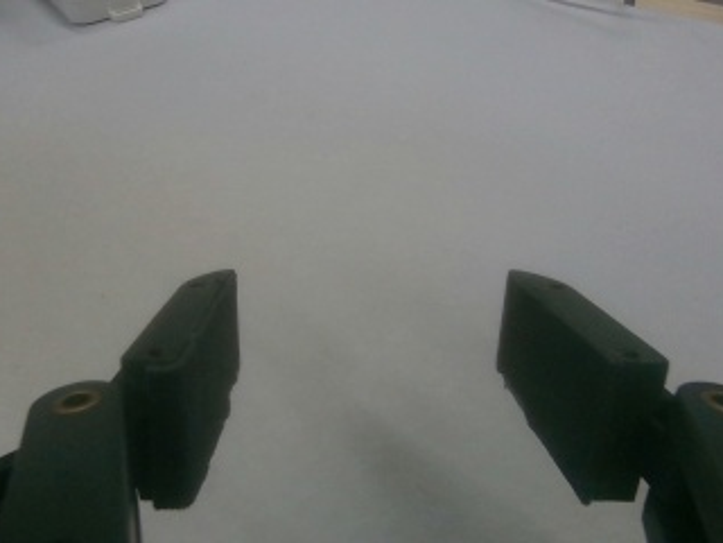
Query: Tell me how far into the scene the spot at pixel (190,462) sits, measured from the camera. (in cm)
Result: 6.8 cm
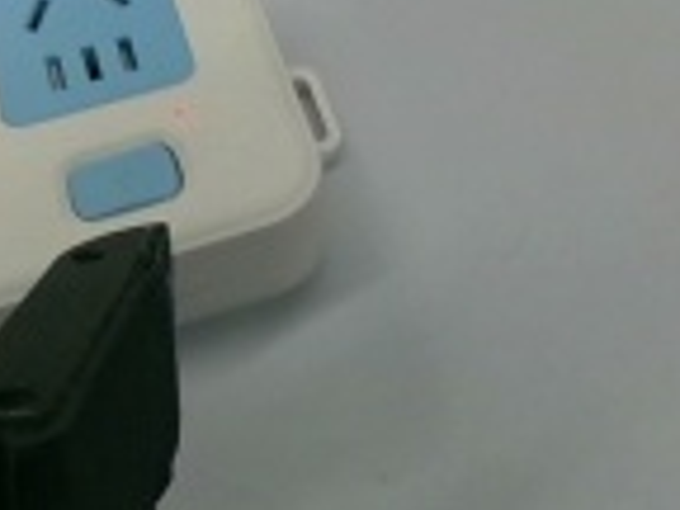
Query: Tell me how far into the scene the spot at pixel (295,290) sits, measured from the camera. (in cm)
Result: 19.2 cm
